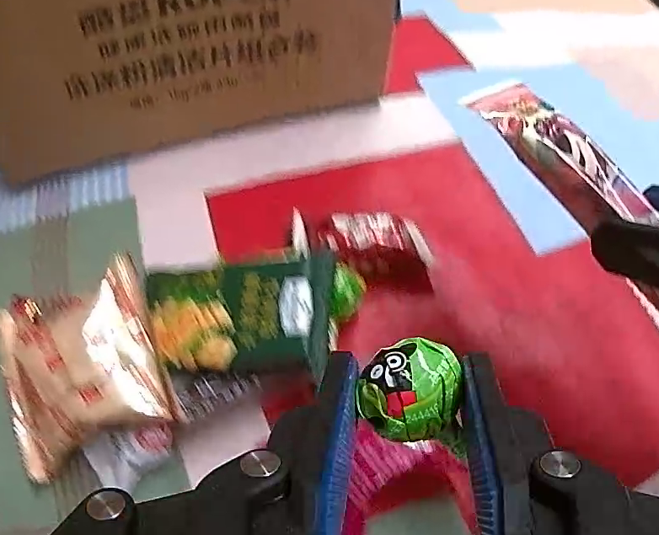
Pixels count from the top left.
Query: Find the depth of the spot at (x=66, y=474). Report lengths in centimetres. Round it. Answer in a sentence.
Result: Measured from the camera, the spot at (x=66, y=474) is 18 cm away.
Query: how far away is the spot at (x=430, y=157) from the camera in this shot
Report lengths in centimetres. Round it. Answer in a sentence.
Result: The z-distance from the camera to the spot at (x=430, y=157) is 29 cm.
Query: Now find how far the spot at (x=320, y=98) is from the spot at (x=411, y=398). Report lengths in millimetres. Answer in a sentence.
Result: The estimated distance from the spot at (x=320, y=98) to the spot at (x=411, y=398) is 220 mm.
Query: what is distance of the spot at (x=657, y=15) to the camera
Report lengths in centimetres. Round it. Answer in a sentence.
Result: The camera is separated from the spot at (x=657, y=15) by 44 cm.
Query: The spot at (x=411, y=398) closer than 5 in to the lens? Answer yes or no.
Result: Yes
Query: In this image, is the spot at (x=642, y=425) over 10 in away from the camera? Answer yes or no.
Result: No
